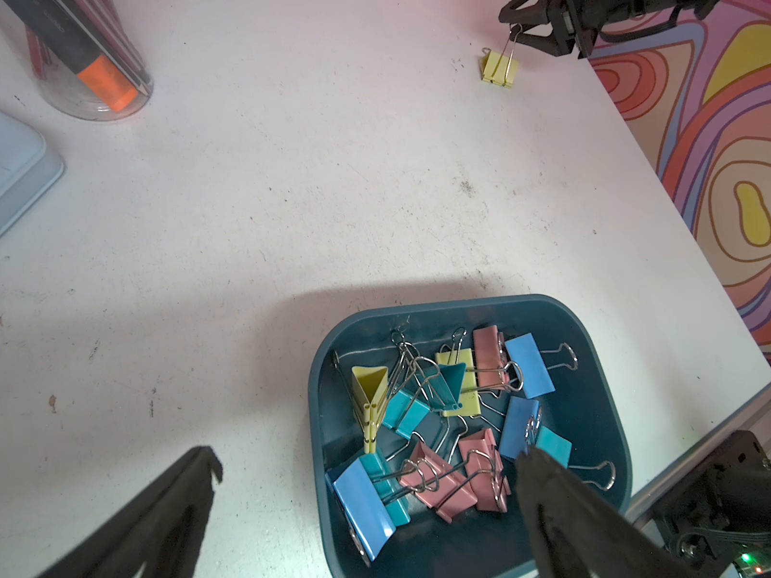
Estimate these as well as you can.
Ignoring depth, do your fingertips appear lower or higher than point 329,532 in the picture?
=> higher
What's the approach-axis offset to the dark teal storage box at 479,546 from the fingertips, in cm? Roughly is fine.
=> roughly 6 centimetres
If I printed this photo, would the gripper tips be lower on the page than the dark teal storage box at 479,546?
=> no
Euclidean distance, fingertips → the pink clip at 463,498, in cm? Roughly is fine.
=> roughly 19 centimetres
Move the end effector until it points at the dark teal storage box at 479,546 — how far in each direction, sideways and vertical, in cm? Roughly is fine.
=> 8 centimetres to the right, 16 centimetres down
